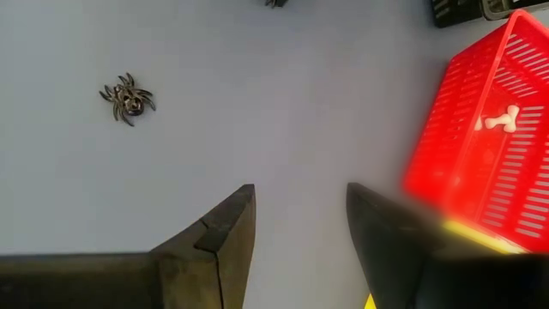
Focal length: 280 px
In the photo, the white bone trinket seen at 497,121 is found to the right of the gripper.
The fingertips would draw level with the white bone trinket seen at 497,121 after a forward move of 149 mm.
